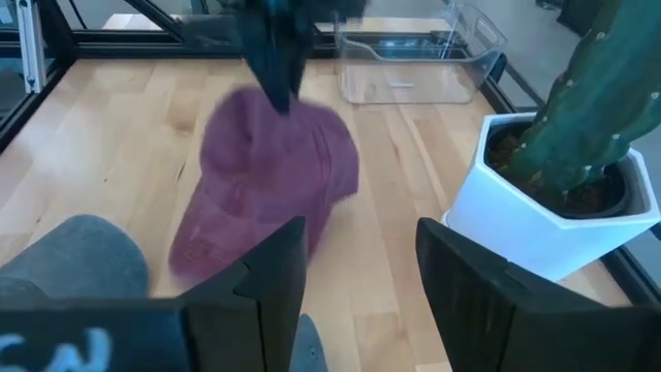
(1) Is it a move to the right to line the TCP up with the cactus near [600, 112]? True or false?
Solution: true
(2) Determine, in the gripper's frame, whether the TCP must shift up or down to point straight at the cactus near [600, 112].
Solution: up
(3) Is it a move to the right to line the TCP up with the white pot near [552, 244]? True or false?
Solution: true
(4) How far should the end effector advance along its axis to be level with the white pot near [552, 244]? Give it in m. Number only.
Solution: 0.123
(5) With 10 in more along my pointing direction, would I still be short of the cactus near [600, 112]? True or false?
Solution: false
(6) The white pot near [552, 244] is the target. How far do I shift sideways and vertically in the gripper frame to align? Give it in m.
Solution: right: 0.156, down: 0.073
